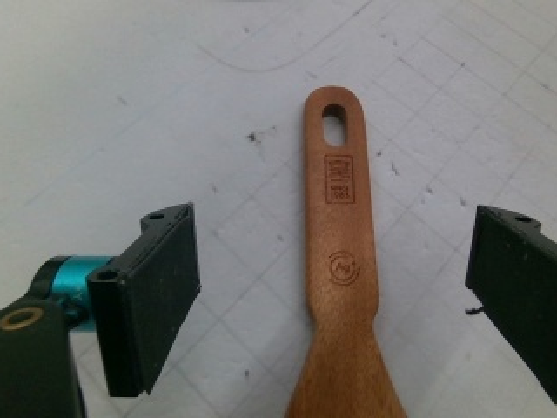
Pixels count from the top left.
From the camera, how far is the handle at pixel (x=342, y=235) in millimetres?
133
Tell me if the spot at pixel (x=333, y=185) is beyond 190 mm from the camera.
no
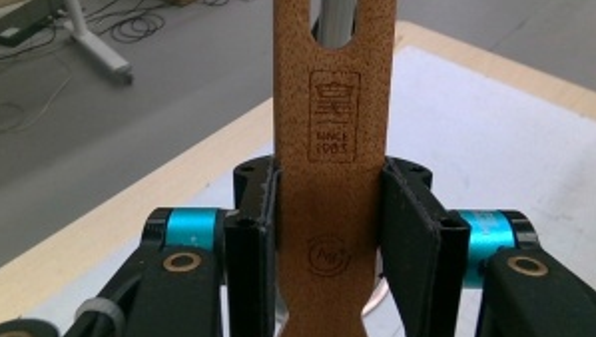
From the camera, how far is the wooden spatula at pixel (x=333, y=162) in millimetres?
92
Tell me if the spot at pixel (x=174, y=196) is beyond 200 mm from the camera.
yes
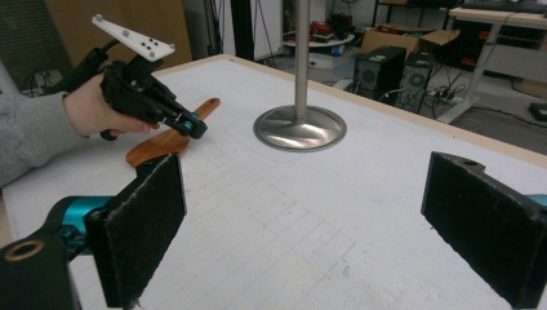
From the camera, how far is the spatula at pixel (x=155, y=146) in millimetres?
406
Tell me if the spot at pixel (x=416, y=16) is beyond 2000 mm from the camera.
yes
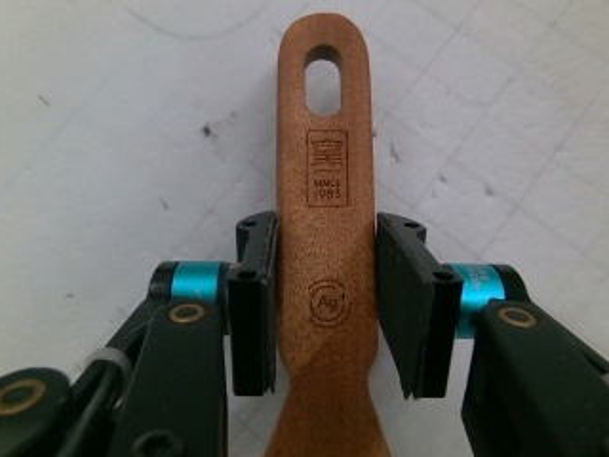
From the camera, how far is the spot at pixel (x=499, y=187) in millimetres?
128
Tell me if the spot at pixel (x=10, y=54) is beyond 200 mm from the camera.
no
